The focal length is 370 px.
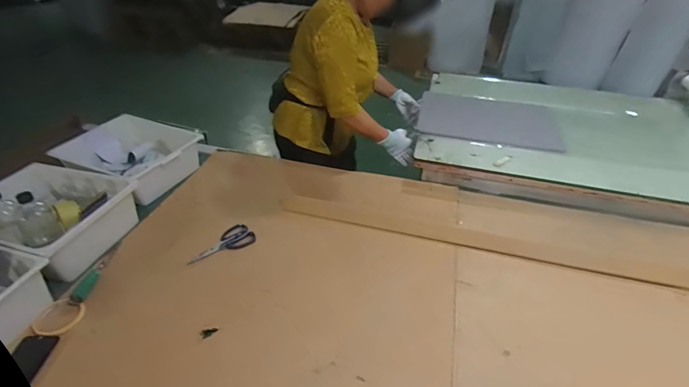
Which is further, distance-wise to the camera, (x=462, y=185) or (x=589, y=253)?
(x=462, y=185)

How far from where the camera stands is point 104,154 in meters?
1.327

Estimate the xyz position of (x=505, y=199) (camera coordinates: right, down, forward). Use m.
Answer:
(0.508, 0.018, 1.169)

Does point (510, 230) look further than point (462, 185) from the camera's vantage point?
No

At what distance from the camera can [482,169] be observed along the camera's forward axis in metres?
1.180

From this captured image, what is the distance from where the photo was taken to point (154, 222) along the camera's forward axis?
1070 millimetres

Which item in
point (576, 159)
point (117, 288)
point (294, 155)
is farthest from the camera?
point (294, 155)

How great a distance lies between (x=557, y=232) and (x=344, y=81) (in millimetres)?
799

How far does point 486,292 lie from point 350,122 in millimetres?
707

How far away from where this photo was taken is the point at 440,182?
119.6 cm

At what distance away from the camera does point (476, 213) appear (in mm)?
1106

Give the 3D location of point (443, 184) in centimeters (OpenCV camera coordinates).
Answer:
(32.0, -2.9, 119.5)

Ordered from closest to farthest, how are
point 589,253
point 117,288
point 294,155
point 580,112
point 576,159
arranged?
point 117,288 → point 589,253 → point 576,159 → point 294,155 → point 580,112

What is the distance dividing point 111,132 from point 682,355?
1747 mm

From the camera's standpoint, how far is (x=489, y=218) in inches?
42.96

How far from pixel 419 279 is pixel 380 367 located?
253mm

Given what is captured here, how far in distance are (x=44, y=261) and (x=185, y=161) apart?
0.502 meters

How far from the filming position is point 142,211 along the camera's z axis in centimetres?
115.5

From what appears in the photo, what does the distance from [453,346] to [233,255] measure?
22.48 inches

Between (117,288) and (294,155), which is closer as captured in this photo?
(117,288)

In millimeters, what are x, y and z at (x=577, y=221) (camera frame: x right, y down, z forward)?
(684, 82, 1090)

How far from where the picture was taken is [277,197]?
44.61 inches

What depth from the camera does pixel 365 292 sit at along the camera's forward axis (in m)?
0.872
